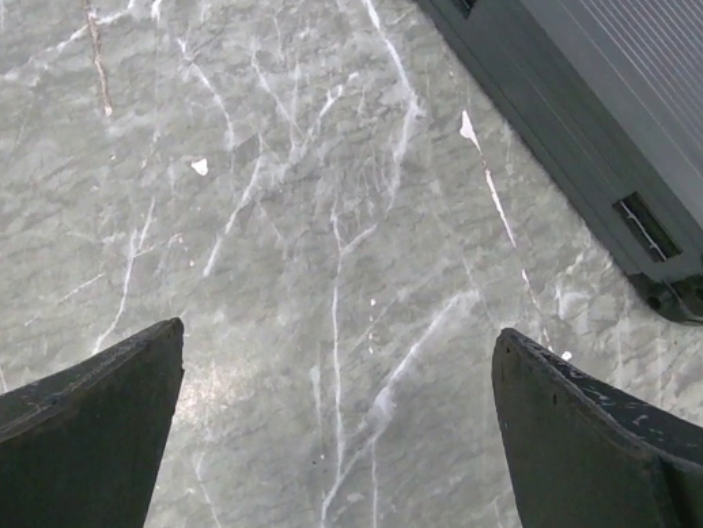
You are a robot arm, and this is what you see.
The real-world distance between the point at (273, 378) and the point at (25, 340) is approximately 14.1 centimetres.
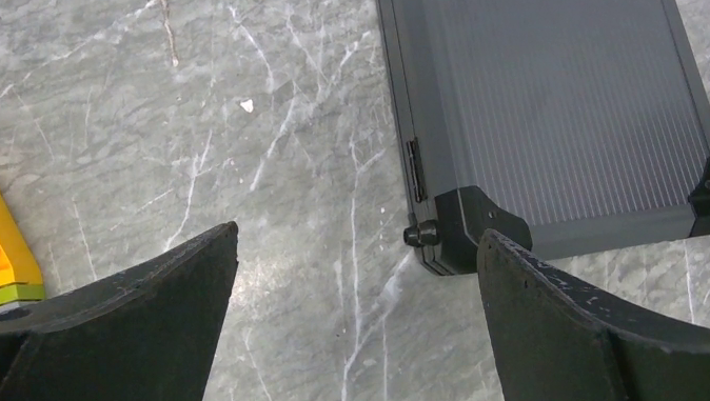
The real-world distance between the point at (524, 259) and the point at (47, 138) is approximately 36.2 centimetres.
